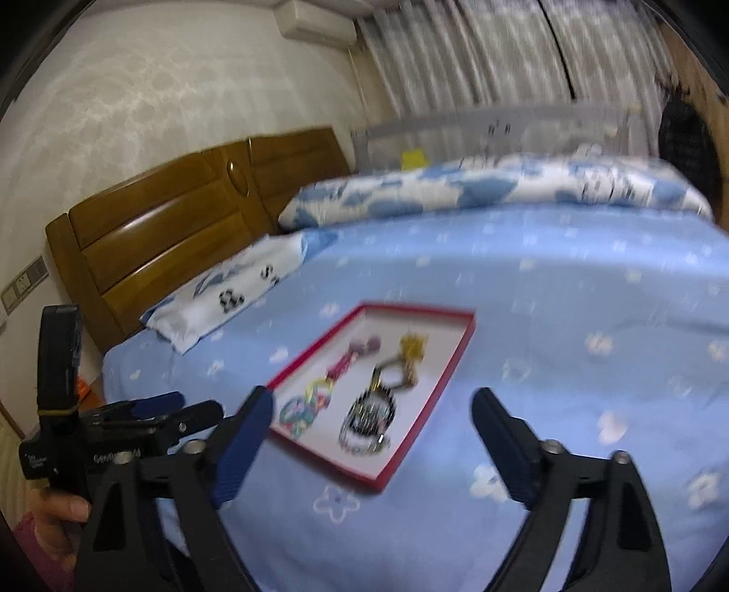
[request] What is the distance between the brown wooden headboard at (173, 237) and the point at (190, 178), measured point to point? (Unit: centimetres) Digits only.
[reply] 25.8
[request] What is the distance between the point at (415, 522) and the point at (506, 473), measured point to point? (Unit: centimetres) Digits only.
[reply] 17.1
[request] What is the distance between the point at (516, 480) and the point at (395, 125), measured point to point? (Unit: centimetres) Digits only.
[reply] 182.7
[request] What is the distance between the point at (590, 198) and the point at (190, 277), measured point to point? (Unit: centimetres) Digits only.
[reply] 150.7
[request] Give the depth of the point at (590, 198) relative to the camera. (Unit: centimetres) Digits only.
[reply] 70.3
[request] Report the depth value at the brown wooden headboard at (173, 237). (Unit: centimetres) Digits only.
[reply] 83.8
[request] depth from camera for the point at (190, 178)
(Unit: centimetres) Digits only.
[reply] 86.5
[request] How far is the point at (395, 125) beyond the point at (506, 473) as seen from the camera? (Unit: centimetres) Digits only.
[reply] 137.4
